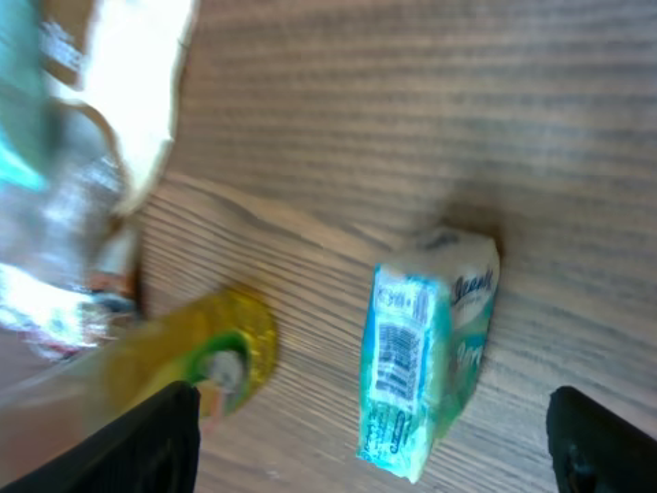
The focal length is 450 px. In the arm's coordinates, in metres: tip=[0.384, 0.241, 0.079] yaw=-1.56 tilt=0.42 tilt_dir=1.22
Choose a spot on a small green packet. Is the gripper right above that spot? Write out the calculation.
Small green packet: at (435, 281)
Going straight down, the gripper lands at: (432, 336)
Gap right in the picture ≈ -0.001 m
Gap up in the picture ≈ 0.016 m
Picture right, in the arm's axes = (cos(yaw), sin(yaw)) = (cos(-1.56), sin(-1.56)) = (0.011, -1.000)
Picture up, in the arm's axes = (-sin(yaw), cos(yaw)) = (1.000, 0.011)
Move = gap right × picture right + gap up × picture up = -0.001 × (0.011, -1.000) + 0.016 × (1.000, 0.011) = (0.016, 0.001) m
Target = tip + move = (0.384, 0.241) + (0.016, 0.001) = (0.400, 0.242) m
Length of the move = √(0.016² + 0.001²) = 0.016 m
Lined up (within 0.02 m)? 0.016 < 0.02, so yes
